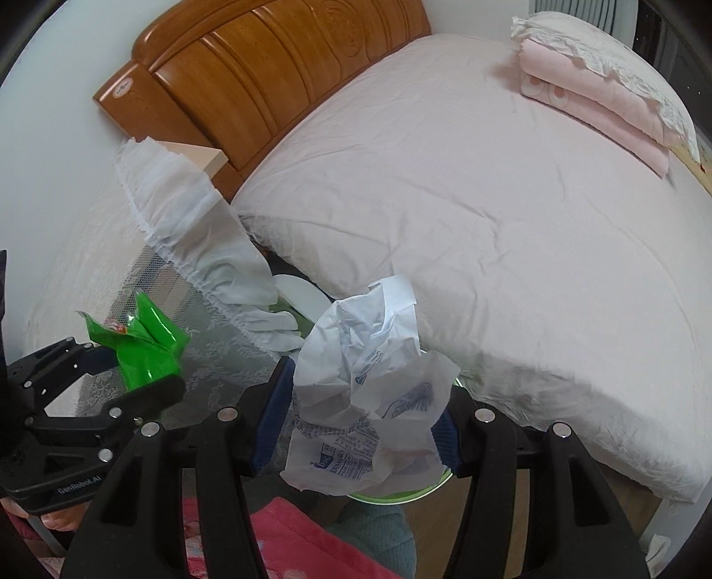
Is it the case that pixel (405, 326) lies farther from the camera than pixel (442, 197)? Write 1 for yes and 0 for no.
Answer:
0
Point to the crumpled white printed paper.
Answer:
(370, 392)
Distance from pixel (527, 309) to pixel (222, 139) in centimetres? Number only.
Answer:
79.0
